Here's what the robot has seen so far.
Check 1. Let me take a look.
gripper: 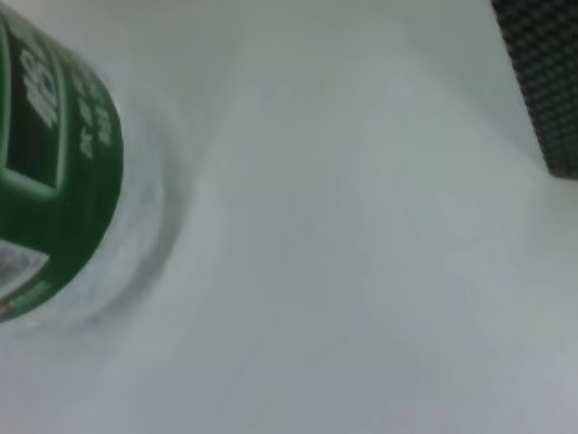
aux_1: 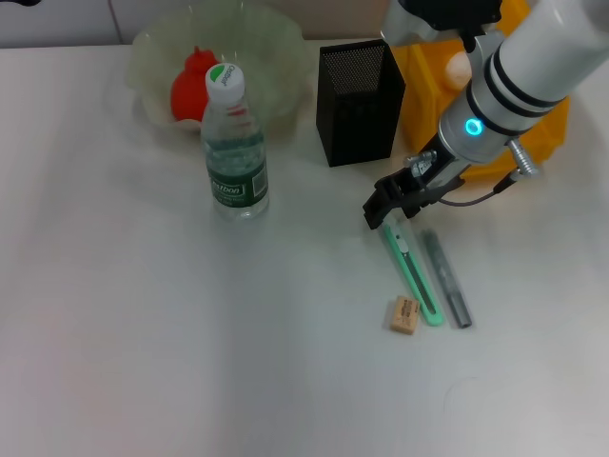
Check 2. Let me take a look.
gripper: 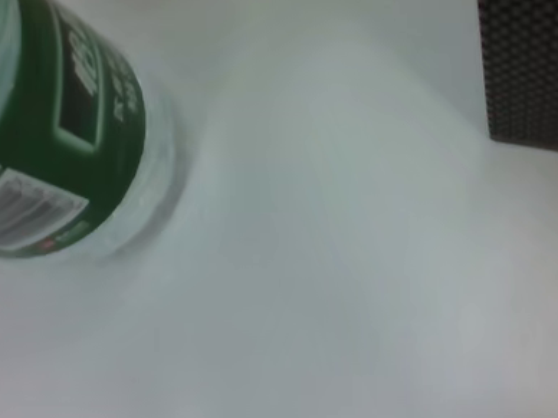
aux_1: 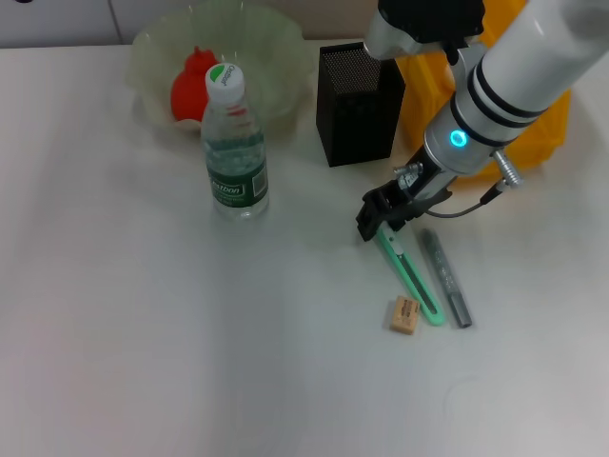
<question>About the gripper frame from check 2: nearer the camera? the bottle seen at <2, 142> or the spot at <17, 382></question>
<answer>the bottle seen at <2, 142></answer>
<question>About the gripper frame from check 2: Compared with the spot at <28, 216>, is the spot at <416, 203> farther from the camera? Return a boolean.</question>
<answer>true</answer>
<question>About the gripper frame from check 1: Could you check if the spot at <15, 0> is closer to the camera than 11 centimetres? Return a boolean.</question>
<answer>false</answer>
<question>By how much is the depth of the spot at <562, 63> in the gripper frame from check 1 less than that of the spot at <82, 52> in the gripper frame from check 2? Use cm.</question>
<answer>2.5 centimetres</answer>
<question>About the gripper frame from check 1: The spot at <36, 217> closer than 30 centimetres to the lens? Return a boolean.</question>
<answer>true</answer>
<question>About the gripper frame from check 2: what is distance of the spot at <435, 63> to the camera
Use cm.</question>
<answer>approx. 21.5 centimetres</answer>
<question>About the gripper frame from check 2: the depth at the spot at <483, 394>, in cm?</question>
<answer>approx. 19.6 centimetres</answer>
